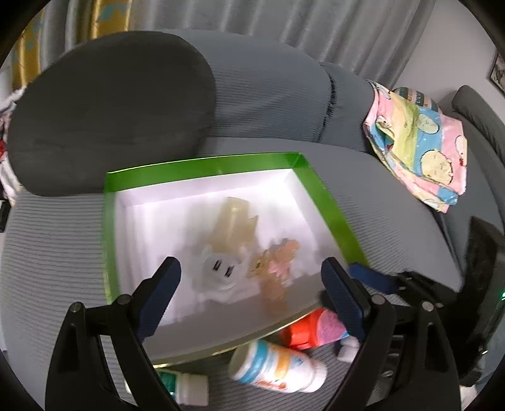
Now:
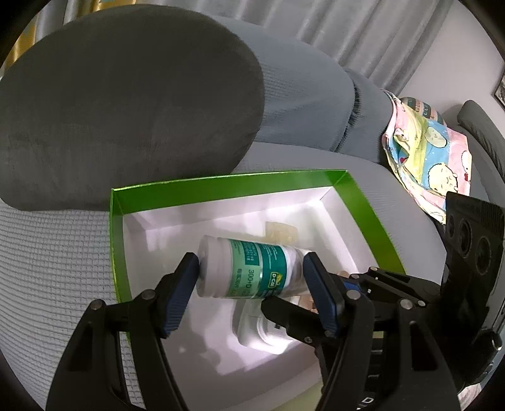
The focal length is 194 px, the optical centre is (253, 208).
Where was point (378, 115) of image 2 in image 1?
[357, 104]
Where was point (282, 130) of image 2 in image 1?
[258, 125]
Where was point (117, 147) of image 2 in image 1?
[112, 146]
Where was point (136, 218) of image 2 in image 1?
[126, 195]
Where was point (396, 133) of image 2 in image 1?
[378, 121]
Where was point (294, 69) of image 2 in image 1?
[263, 70]
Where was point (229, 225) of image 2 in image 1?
[196, 201]
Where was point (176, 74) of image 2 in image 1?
[150, 91]
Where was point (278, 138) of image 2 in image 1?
[255, 133]
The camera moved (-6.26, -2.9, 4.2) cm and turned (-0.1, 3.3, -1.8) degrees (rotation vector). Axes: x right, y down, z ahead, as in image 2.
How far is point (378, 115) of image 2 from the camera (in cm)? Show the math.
Match in image 1: (357, 104)
Lens distortion: too large to triangulate
Depth ≈ 38.6 cm
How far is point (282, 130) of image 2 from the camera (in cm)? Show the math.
Match in image 1: (258, 125)
Lens distortion: small
With the camera's turn undone = (258, 125) rotated by (0.1, -3.3, 1.8) degrees = (249, 125)
Shift in x = 249 - 282 = -33 px
Pixels from centre = 249 - 253 = -4 px
Depth = (focal length * move right - pixels from centre * move ahead) / shift = (194 * (-6.26) - (-4) * 4.2) / (-33) = (-1214.44 - (-16.8)) / (-33) = -1197.64 / (-33) = 36.3 cm
